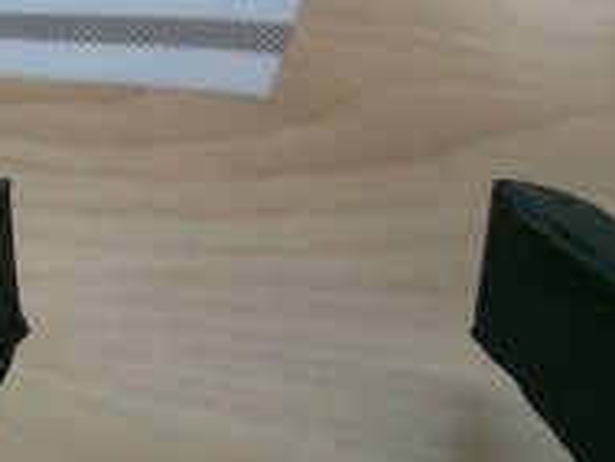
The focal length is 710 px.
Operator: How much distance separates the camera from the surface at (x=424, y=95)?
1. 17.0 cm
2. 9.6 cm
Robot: 1. 17.0 cm
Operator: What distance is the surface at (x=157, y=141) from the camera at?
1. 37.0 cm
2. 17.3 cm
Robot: 2. 17.3 cm
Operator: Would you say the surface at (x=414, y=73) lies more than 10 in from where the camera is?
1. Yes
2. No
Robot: 2. No
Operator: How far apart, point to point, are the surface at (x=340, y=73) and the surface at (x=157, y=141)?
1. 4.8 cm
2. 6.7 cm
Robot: 1. 4.8 cm
